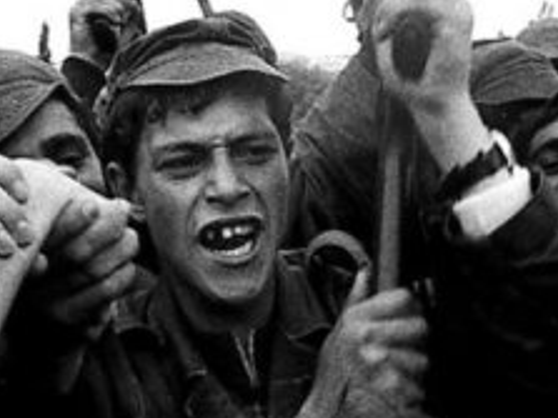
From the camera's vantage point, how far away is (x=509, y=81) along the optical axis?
393 centimetres

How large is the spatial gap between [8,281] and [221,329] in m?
1.40

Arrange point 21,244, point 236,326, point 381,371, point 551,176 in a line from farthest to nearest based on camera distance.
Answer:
point 551,176, point 236,326, point 381,371, point 21,244

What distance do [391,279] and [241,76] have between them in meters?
1.06

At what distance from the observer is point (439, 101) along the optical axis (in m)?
2.01

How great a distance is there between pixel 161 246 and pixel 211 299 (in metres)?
0.16

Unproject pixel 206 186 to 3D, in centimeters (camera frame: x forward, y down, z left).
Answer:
(276, -5, 15)

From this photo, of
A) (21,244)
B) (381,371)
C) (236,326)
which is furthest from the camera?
(236,326)

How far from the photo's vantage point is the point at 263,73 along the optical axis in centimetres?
284

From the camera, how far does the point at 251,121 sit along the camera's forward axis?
282cm

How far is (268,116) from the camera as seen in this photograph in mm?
2918

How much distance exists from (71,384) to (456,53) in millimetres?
713

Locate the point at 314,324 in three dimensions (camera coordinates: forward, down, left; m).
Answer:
(2.71, 0.23, -0.07)

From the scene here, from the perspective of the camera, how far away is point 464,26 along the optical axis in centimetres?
190

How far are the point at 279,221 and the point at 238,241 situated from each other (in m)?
0.13

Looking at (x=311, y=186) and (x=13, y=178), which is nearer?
(x=13, y=178)

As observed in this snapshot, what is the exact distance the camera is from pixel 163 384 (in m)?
2.44

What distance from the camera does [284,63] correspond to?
146 inches

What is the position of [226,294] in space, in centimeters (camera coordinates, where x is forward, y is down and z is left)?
(275, 17, 11)

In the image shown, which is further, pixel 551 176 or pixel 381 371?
pixel 551 176

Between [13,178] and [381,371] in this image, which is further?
[381,371]

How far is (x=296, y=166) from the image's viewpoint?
3.33 meters

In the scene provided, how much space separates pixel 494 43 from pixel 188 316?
1769mm
